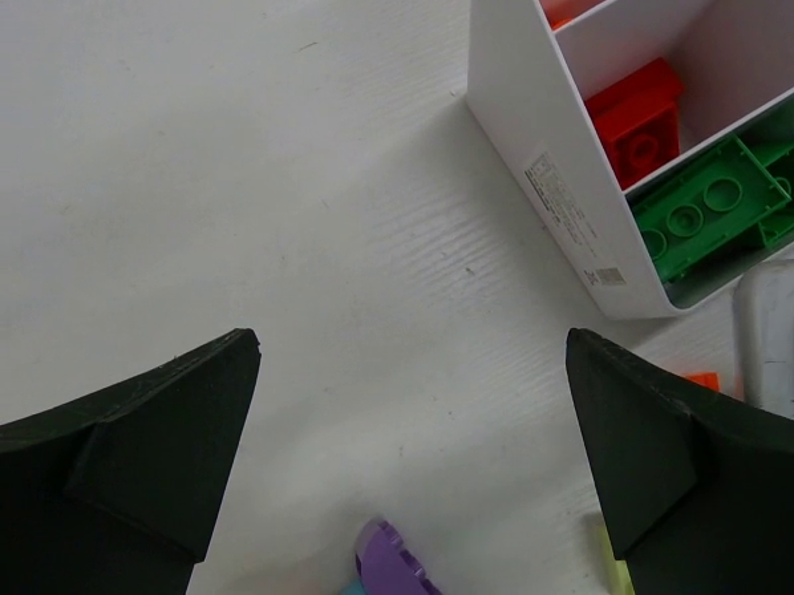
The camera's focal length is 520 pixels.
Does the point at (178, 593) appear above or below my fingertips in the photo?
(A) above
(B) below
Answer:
B
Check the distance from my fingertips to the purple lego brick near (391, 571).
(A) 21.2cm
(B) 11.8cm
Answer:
B
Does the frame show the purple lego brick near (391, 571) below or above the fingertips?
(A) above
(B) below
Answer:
B
